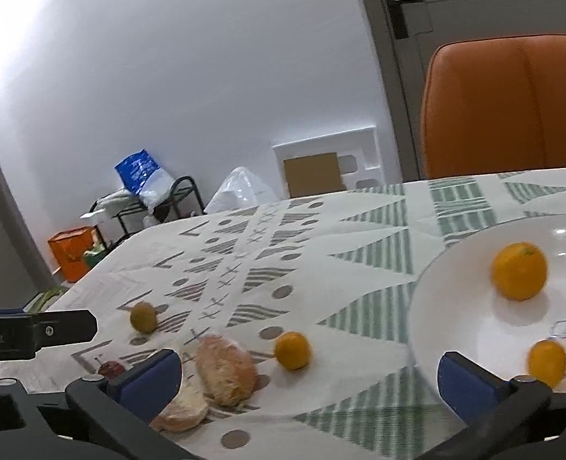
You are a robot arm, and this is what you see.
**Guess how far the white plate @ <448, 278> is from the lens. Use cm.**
24.4 cm

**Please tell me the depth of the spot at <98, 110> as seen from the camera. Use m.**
1.996 m

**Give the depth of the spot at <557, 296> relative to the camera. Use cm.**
22.2 cm

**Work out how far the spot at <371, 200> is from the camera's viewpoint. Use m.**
0.459 m

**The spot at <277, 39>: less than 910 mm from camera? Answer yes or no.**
no

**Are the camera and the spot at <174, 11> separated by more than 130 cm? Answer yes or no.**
yes

